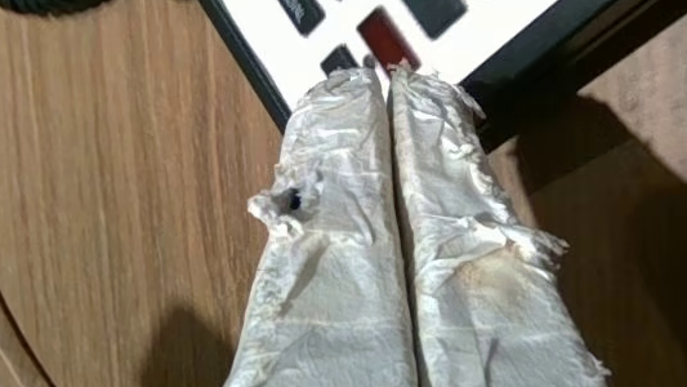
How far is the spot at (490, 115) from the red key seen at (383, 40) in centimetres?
2.7 cm.
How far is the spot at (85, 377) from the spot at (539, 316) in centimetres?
22.9 cm.
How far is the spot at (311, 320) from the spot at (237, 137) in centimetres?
15.6 cm.
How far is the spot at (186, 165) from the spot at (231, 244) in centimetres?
2.8 cm.
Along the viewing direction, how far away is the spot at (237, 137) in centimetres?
23.4 cm.
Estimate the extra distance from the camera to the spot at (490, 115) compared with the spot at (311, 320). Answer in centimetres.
8.2 cm.
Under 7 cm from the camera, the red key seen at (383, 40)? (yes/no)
No.
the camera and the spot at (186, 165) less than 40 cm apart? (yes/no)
Yes.
